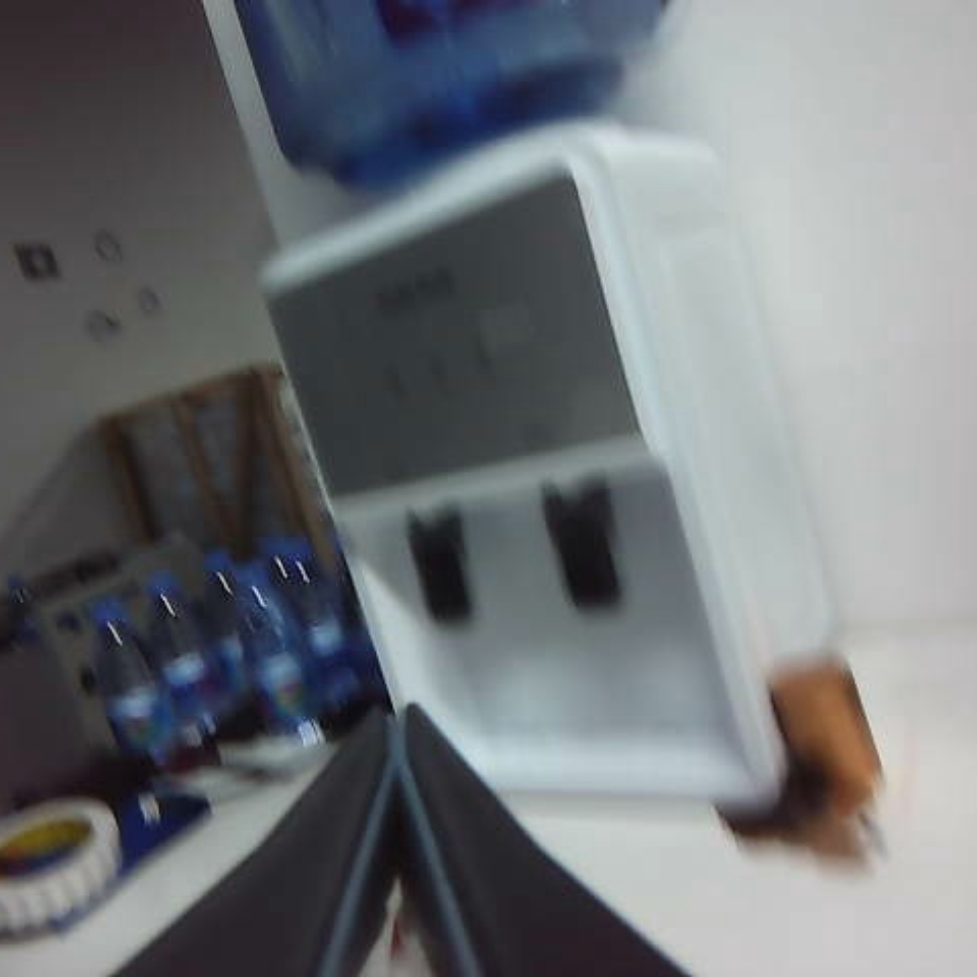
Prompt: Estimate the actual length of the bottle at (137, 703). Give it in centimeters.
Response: Approximately 17.1 centimeters.

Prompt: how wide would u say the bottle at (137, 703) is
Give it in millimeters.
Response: My estimate is 56 millimeters.

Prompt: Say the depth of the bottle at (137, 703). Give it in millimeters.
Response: Roughly 923 millimeters from the viewpoint.

